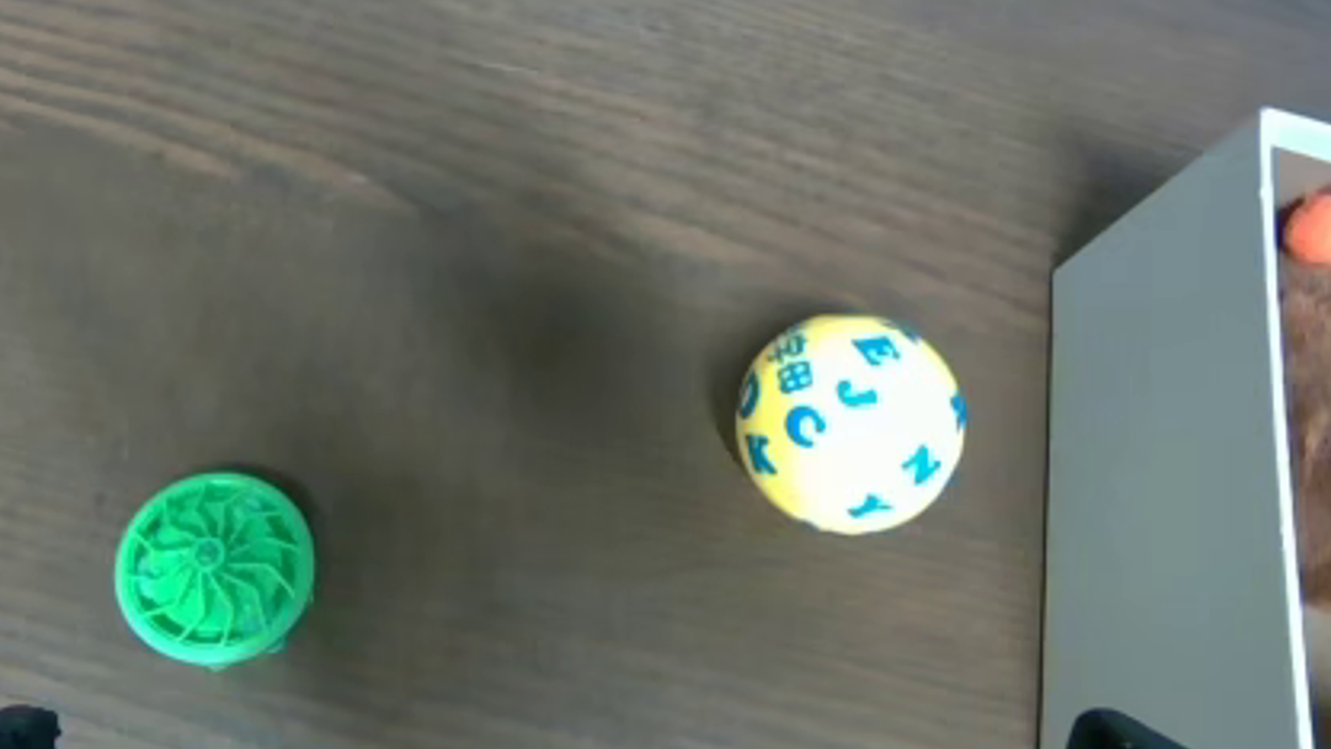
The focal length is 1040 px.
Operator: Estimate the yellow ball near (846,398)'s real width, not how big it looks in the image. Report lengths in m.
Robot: 0.063
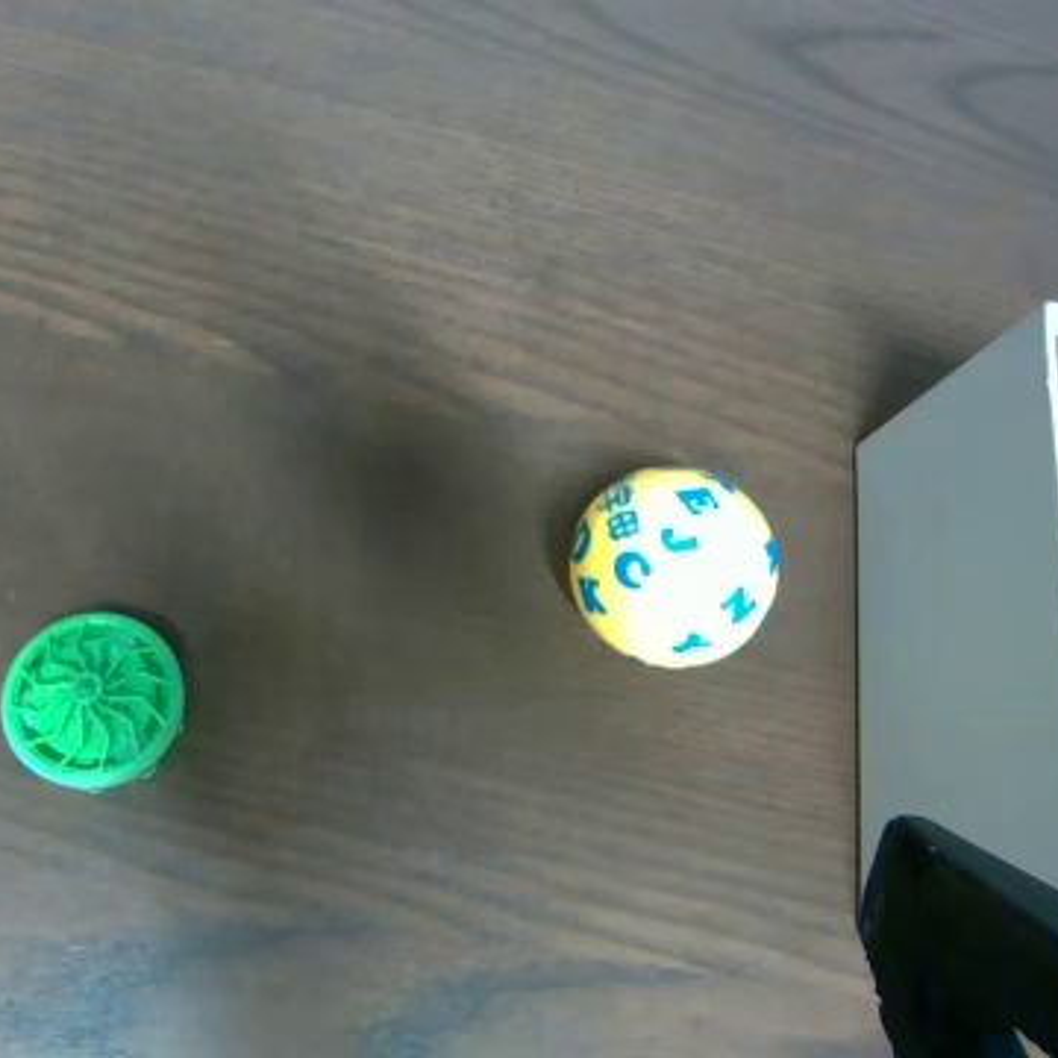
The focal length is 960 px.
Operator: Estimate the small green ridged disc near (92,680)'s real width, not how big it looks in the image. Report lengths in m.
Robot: 0.052
